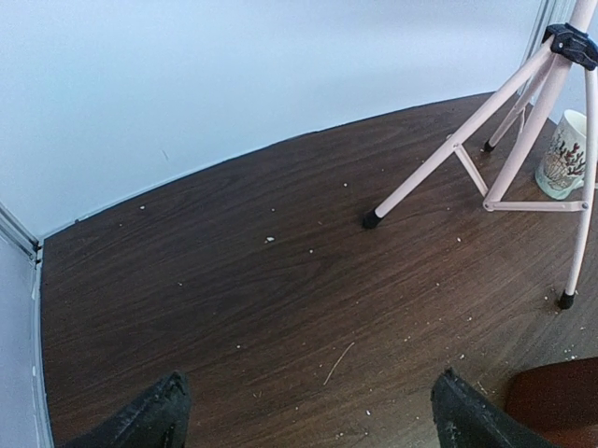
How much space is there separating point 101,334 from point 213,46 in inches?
15.67

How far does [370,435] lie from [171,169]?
460 millimetres

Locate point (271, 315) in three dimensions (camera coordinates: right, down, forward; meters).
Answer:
(-0.040, 0.091, 0.339)

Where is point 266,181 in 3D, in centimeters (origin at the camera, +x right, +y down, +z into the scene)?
(-6.1, -7.7, 45.8)

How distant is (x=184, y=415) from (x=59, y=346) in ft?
1.21

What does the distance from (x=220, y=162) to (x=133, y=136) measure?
0.486 feet

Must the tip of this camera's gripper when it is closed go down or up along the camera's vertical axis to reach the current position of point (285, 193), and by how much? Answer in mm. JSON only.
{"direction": "up", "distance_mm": 108}

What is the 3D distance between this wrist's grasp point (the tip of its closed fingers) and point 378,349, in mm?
243

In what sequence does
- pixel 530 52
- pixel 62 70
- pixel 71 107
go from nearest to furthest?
pixel 62 70 → pixel 71 107 → pixel 530 52

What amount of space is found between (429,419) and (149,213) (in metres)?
0.45

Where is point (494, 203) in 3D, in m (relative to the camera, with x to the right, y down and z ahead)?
(0.248, -0.039, 0.367)

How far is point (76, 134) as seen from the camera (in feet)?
1.13

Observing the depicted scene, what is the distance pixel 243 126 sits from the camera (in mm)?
470

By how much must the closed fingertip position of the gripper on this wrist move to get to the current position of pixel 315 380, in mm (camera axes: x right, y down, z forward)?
(7, 97, 203)

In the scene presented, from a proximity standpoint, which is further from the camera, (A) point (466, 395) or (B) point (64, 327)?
(B) point (64, 327)

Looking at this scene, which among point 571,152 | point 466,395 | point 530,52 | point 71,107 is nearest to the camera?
point 466,395

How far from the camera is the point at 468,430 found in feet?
0.22

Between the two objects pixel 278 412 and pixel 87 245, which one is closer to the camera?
pixel 278 412

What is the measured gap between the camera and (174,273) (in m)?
0.37

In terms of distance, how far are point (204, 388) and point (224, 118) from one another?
14.64 inches

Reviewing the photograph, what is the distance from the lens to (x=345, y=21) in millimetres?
399

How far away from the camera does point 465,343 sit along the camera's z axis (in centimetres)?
31.1

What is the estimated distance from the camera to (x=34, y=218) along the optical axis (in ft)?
1.28

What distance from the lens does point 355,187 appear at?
44.8 centimetres

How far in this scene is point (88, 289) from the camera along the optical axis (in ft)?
1.16

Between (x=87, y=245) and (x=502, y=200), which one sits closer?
(x=87, y=245)

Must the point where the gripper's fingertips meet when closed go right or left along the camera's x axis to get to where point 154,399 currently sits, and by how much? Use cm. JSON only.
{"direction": "left", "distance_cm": 4.4}
